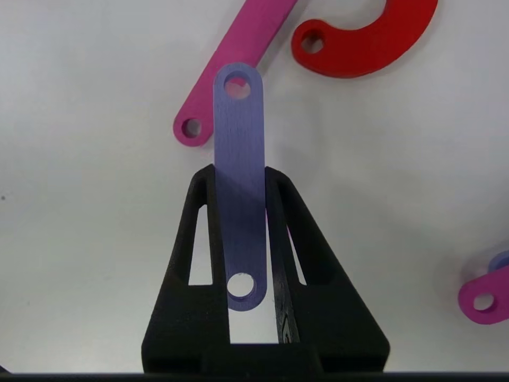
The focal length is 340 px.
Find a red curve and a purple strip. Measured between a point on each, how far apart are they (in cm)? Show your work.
Red curve: at (354, 42), depth ~ 14.2 cm
Purple strip: at (239, 159), depth ~ 11.7 cm
Difference in the image plane ~ 7.2 cm
Depth difference = 14.2 - 11.7 = 2.5 cm
Total distance = sqrt(difference in the image plane**2 + depth difference**2) = sqrt(7.2**2 + 2.5**2) = 7.6 cm
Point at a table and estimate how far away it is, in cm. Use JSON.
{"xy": [10, 159], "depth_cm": 17.2}
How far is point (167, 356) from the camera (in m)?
0.065
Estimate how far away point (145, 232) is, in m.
0.169
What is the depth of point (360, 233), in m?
0.158
